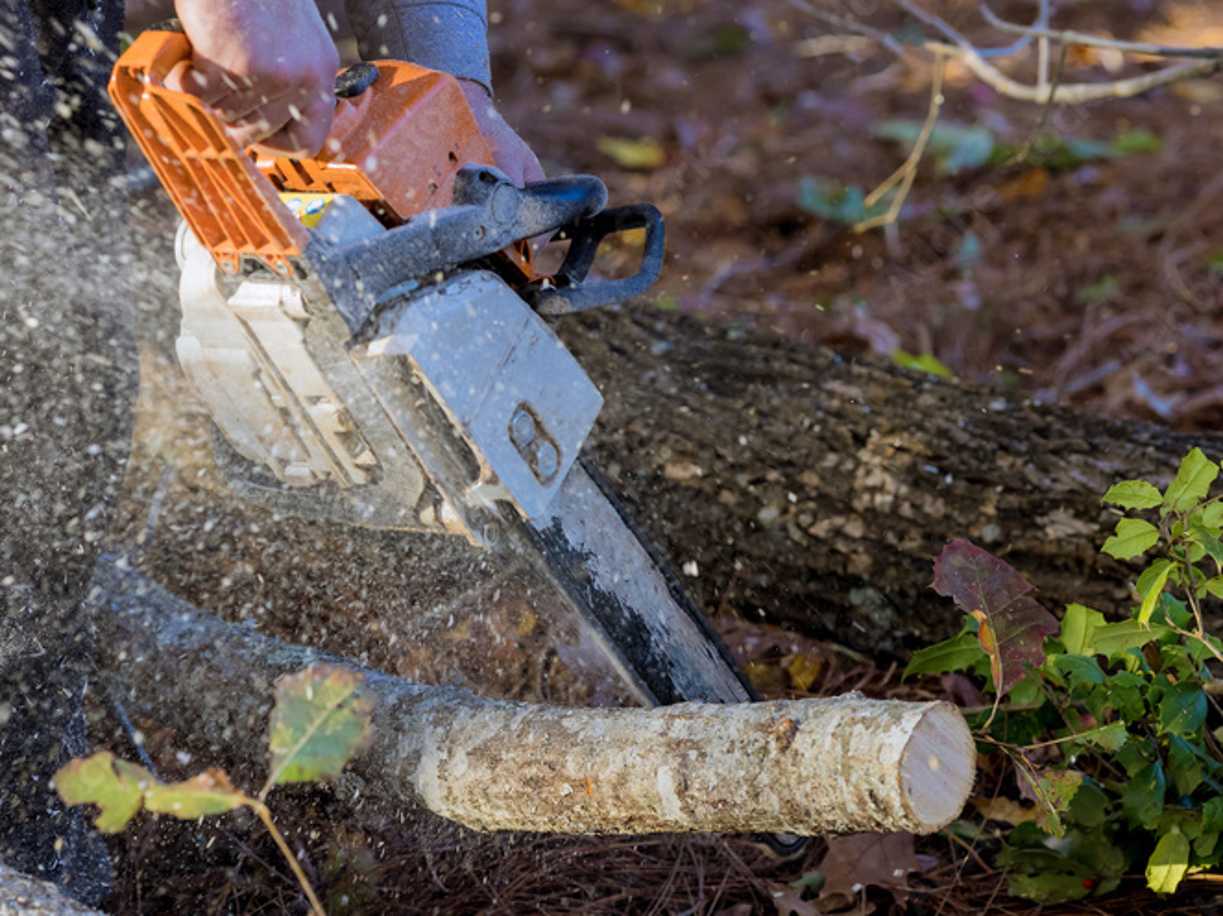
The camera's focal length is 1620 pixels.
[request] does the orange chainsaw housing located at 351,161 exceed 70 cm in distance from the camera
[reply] yes
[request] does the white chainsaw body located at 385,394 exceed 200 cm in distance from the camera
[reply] no
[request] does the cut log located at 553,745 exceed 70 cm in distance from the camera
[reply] yes
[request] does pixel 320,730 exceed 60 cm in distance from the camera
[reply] yes
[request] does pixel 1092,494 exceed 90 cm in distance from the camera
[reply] yes
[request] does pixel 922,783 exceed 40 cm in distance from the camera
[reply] yes
